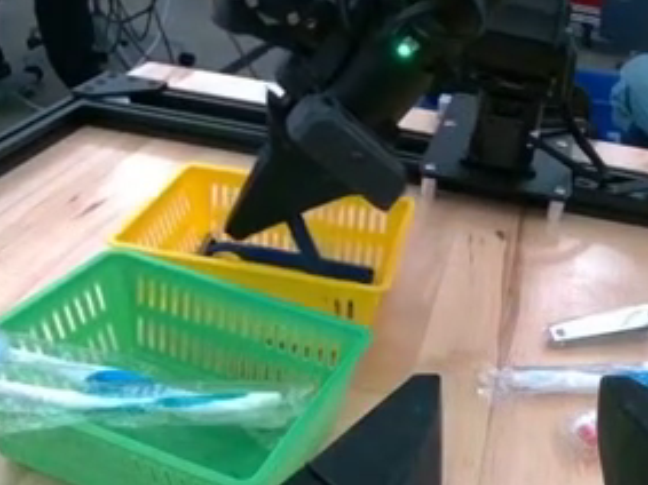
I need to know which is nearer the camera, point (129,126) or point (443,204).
point (443,204)
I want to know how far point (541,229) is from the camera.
~57.3 cm
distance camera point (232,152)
~67.3 cm
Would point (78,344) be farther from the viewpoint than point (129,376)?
yep
